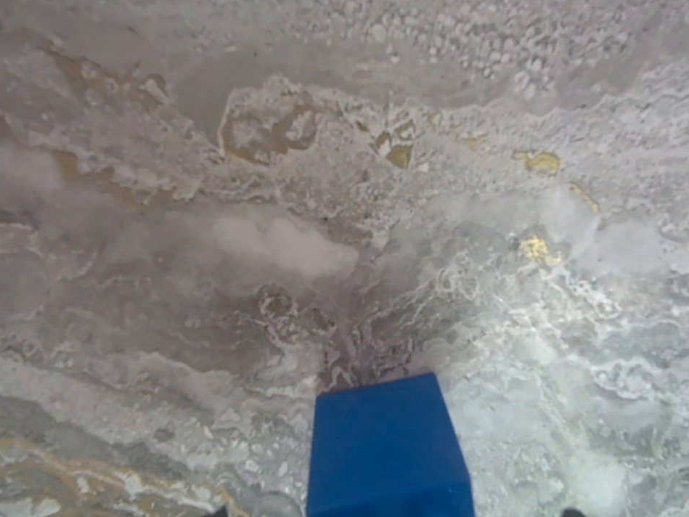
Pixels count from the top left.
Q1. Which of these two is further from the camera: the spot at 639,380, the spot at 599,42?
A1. The spot at 639,380.

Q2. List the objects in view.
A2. A blue block on a marbled surface

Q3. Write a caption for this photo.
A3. A plain blue block sits on a grey and white marbled surface with gold-coloured patches.

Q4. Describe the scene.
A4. A smooth blue block stands at the bottom of the view, partly cut off by the photo's edge. The surface around it has a stone-like pattern of grey, white and tan, with some golden patches. Light reflects off the right side, while the left looks duller and browner.

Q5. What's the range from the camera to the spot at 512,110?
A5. It's about 4 inches away.

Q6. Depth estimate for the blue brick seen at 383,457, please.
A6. I'd say 4 inches.

